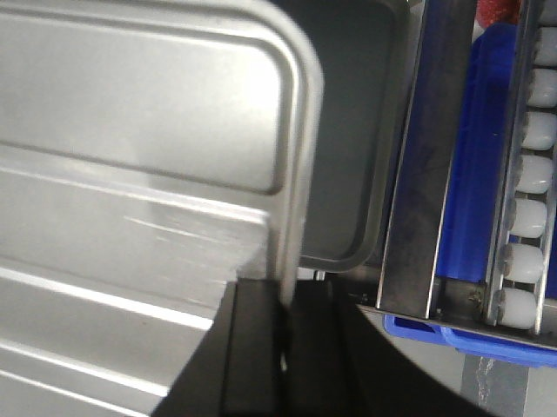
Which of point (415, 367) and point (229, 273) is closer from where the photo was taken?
point (415, 367)

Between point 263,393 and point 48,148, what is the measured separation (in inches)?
4.89

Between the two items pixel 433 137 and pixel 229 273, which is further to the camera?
pixel 433 137

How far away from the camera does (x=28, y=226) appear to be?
0.167 meters

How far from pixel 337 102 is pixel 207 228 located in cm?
27.9

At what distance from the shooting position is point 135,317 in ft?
0.536

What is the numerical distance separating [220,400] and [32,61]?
0.133 meters

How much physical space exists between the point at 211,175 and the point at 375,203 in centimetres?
25.3

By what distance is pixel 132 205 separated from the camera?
150 mm

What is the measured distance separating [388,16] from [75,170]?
34.0cm

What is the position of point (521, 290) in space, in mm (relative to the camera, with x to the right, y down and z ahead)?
(182, 72, 321)

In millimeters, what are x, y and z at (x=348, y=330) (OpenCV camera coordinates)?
(15, 28, 88)

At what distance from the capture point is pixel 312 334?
0.296ft

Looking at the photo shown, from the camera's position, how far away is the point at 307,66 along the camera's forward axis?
0.122 metres

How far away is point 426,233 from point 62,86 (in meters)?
0.278

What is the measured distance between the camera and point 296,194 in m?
0.125

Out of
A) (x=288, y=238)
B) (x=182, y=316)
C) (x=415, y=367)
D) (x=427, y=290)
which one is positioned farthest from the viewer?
(x=427, y=290)

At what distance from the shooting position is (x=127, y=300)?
16.3 centimetres

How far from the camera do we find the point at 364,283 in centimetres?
36.6

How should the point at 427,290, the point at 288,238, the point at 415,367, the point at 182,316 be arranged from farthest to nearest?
the point at 427,290, the point at 182,316, the point at 288,238, the point at 415,367

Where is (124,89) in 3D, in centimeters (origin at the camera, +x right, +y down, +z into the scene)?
(-5.0, -3.4, 14.1)

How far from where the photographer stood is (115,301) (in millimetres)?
164

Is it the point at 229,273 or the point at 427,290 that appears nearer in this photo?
the point at 229,273
